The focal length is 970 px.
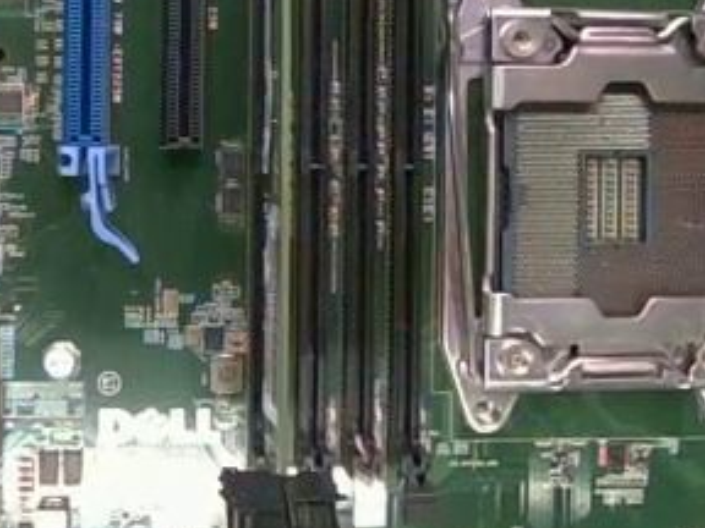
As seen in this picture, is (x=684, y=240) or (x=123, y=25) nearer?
(x=123, y=25)

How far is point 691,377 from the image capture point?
0.745 feet

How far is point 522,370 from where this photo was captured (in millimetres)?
220

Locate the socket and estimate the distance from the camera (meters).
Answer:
(618, 191), 0.222 meters

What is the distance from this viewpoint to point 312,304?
0.212 metres

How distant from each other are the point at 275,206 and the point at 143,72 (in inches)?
1.61

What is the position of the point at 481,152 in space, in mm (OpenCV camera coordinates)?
(28, -25, 215)

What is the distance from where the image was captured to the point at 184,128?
203mm

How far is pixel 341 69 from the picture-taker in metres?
0.209

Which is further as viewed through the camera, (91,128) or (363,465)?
(363,465)

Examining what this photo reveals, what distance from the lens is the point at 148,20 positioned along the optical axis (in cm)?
20.1

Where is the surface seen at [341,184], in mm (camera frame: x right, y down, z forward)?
(-3, -17, 211)

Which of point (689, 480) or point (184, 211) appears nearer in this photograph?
point (184, 211)

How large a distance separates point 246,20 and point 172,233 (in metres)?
0.049

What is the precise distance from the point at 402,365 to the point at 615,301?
0.049m

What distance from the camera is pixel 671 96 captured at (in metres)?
0.216

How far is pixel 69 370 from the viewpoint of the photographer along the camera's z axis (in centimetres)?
20.7

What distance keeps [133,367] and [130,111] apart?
0.183 ft
